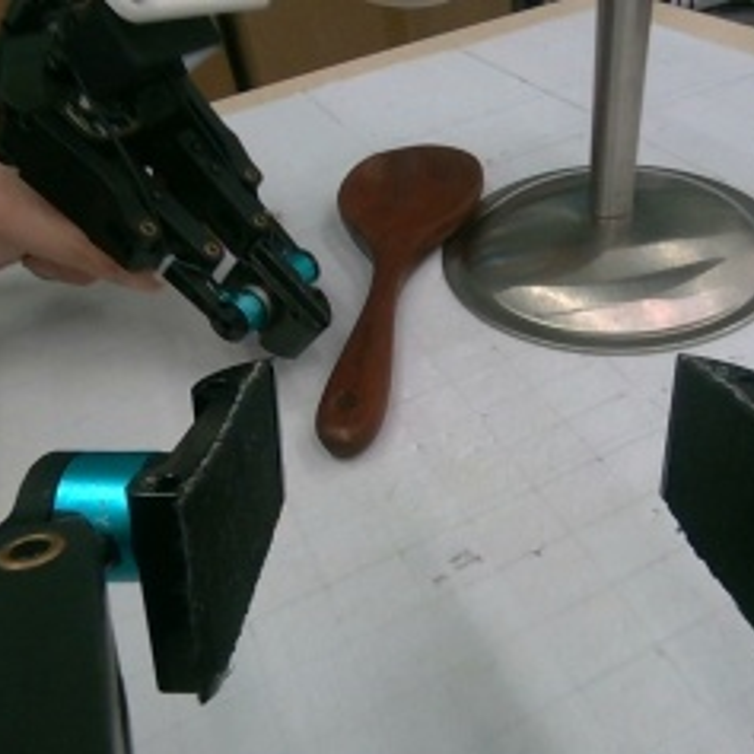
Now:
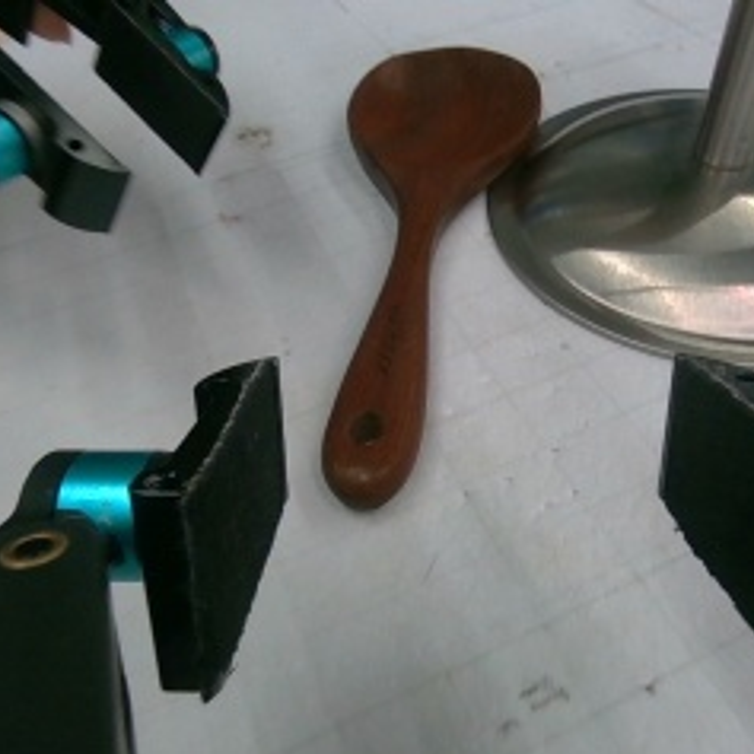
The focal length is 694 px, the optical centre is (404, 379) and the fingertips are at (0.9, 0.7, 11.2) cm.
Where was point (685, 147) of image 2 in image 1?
[584, 205]
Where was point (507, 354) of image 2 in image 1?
[451, 356]
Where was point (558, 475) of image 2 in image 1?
[484, 430]
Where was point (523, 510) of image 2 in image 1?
[458, 452]
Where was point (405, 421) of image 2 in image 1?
[374, 395]
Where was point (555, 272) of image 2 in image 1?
[491, 299]
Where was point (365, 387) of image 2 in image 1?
[346, 376]
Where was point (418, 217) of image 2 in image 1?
[386, 265]
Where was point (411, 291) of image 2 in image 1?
[381, 315]
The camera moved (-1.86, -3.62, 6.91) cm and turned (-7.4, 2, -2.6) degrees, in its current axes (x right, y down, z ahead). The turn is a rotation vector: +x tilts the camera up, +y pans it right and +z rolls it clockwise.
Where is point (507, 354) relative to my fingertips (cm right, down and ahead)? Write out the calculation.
Match in image 1: (451, 356)
Lens distortion: small
Corrected for the turn = (451, 356) rotated by (7.4, -2, 2.6) degrees = (430, 267)
Shift in y = 267 - 354 = -87 px
Pixels from centre = 267 - 379 = -112 px
Depth = (focal length * move down - pixels from centre * move ahead) / shift = (694 * (-3.62) - (-112) * 6.91) / (-87) = (-2512.28 - (-773.92)) / (-87) = -1738.36 / (-87) = 20.0 cm
Right of the camera = (x - centre x) * depth / focal length = (507 - 404) * 20.0 / 694 = 3.0 cm
Down from the camera = (y - centre y) * depth / focal length = (354 - 379) * 20.0 / 694 = -0.7 cm
Offset = (right, down, depth) - fingertips = (3.0, -0.7, 20.0) - (0.9, 0.7, 11.2) = (2.1, -1.4, 8.8) cm
Between the fingers? no
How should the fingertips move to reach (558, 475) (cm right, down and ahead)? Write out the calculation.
Match in image 1: (484, 430)
Lens distortion: small
Corrected for the turn = (484, 430) rotated by (7.4, -2, 2.6) degrees = (459, 343)
Shift in y = 343 - 475 = -132 px
Pixels from centre = 343 - 379 = -36 px
Depth = (focal length * move down - pixels from centre * move ahead) / shift = (694 * (-3.62) - (-36) * 6.91) / (-132) = (-2512.28 - (-248.76)) / (-132) = -2263.52 / (-132) = 17.1 cm
Right of the camera = (x - centre x) * depth / focal length = (558 - 404) * 17.1 / 694 = 3.8 cm
Down from the camera = (y - centre y) * depth / focal length = (475 - 379) * 17.1 / 694 = 2.4 cm
Offset = (right, down, depth) - fingertips = (3.8, 2.4, 17.1) - (0.9, 0.7, 11.2) = (2.9, 1.7, 5.9) cm
Between the fingers? no
